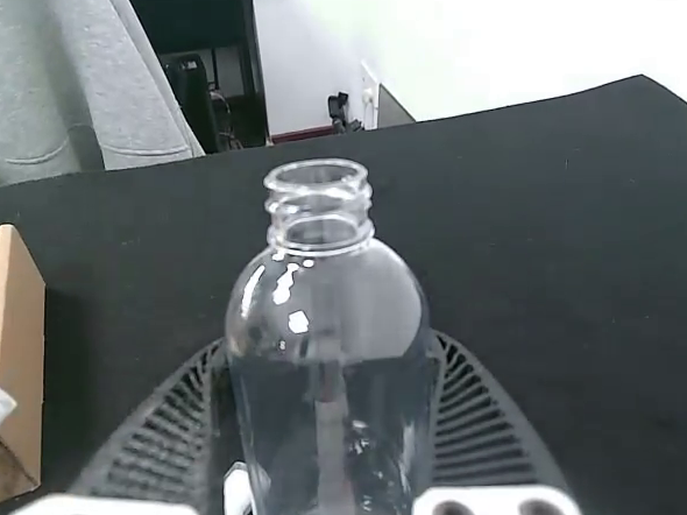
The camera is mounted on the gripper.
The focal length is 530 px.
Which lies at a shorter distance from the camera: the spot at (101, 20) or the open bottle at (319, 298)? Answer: open bottle at (319, 298)
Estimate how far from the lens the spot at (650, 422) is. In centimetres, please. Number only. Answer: 24.7
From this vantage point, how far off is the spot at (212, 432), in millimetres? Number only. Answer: 97
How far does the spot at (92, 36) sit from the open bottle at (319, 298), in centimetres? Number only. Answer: 56.1
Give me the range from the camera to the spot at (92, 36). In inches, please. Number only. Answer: 21.4
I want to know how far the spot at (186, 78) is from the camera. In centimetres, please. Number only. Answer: 119.6
